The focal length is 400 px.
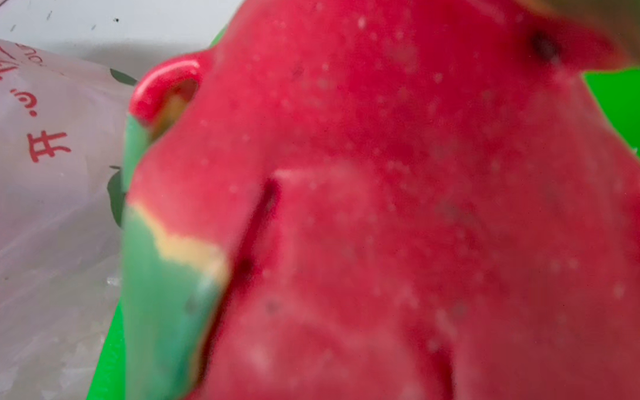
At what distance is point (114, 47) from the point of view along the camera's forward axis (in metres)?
0.40

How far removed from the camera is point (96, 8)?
0.43 m

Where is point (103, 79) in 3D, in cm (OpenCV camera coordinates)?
(-11.8, -6.4, 23.4)

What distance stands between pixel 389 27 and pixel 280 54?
1.7 cm

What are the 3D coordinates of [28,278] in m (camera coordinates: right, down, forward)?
(-0.118, 0.029, 0.186)

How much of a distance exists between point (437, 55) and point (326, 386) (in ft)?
0.14

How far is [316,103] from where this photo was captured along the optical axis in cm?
5.7

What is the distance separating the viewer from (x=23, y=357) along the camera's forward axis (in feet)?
0.62

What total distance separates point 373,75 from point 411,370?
3.7 cm

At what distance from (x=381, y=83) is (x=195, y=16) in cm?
38.3

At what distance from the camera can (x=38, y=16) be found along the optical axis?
44.4 centimetres

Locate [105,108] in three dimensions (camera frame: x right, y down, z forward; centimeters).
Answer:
(-10.8, -4.5, 21.7)

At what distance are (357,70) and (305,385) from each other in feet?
0.13

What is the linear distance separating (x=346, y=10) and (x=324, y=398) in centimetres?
5.0

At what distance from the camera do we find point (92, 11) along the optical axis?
1.397 feet

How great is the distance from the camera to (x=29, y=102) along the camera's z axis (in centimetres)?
19.8

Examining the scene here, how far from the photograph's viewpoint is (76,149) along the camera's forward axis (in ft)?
0.66

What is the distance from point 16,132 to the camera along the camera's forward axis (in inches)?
7.49
